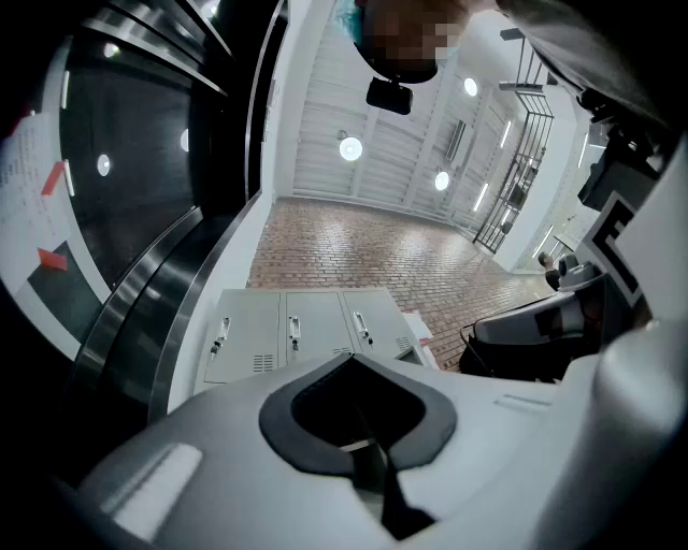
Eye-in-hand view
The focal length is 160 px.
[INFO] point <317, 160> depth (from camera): 3.07 m.
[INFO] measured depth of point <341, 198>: 3.67 m.
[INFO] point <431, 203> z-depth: 4.03 m.
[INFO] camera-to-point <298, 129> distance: 2.48 m.
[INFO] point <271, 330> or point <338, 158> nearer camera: Point <271, 330>.
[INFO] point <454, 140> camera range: 2.90 m.
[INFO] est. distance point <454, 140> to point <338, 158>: 2.98 m.
